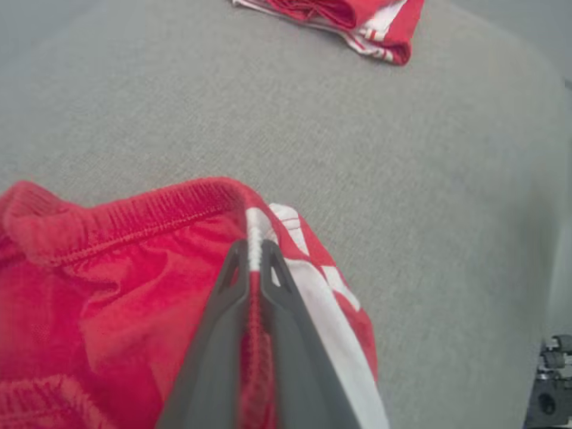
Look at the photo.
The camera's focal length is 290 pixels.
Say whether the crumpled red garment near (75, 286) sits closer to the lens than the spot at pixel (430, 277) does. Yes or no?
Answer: yes
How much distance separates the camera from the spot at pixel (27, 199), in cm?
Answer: Estimated at 13.6 centimeters.
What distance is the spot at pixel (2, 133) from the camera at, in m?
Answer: It's 0.188 meters away.
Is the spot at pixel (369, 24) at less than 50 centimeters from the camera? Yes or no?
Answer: yes
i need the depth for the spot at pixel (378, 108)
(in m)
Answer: It's about 0.242 meters away.
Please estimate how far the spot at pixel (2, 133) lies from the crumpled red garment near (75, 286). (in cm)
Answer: Straight line: 14.3 centimeters.
